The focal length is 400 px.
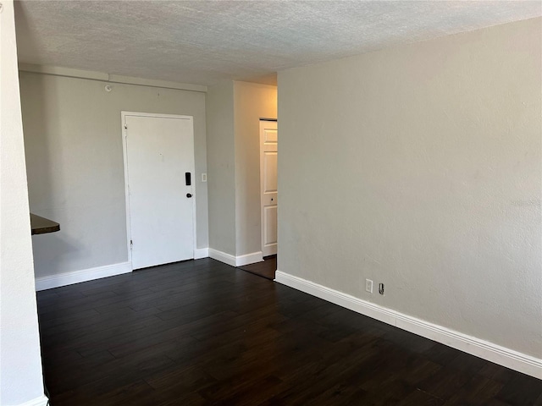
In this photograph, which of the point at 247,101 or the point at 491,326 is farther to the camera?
the point at 247,101

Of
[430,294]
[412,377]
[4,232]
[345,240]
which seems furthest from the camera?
[345,240]

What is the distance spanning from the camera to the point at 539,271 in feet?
8.48

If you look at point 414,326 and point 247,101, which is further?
point 247,101

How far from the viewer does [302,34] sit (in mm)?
2816

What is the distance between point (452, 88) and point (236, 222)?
9.71ft

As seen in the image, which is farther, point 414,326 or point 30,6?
point 414,326

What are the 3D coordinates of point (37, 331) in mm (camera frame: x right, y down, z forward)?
(-1273, 700, 2195)

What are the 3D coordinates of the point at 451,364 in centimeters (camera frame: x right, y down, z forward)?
(125, 112, 278)

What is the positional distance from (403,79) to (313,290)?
216 centimetres

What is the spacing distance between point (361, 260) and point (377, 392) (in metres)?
1.32

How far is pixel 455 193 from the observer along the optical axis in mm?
2932

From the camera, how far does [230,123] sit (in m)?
4.91

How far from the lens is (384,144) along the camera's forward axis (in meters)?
3.33

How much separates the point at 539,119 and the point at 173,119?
3.89m

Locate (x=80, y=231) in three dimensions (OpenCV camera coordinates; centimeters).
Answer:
(-212, 31, 446)

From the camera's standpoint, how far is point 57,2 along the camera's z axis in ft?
7.44

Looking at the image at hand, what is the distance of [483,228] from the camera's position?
111 inches

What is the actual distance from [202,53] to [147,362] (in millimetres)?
2487

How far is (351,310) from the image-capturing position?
12.2ft

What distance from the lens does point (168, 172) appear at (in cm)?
508

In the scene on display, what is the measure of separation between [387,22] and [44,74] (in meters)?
3.37

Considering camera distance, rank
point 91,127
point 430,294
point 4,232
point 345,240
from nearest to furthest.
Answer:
point 4,232 → point 430,294 → point 345,240 → point 91,127
